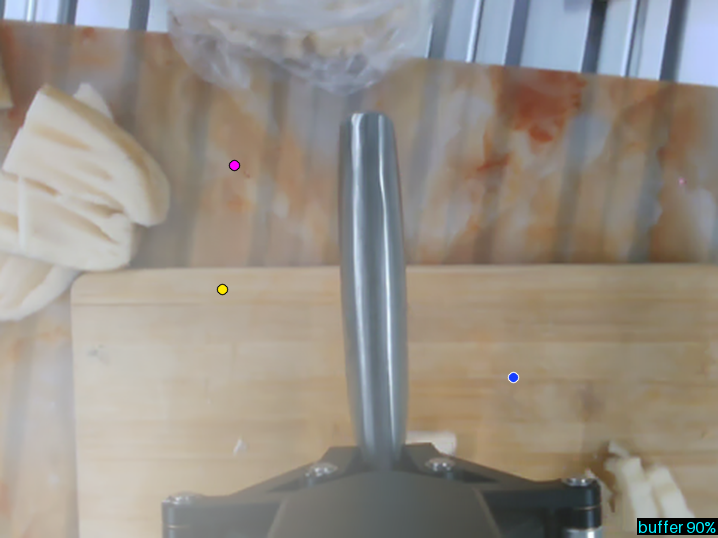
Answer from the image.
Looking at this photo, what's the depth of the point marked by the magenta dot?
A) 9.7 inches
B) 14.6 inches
B) 14.6 inches
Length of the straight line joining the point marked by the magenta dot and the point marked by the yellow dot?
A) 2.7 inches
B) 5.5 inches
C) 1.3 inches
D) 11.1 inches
A) 2.7 inches
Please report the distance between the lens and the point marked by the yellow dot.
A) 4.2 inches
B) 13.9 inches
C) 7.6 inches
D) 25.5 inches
B) 13.9 inches
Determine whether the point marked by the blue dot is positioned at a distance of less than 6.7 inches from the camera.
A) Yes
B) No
B) No
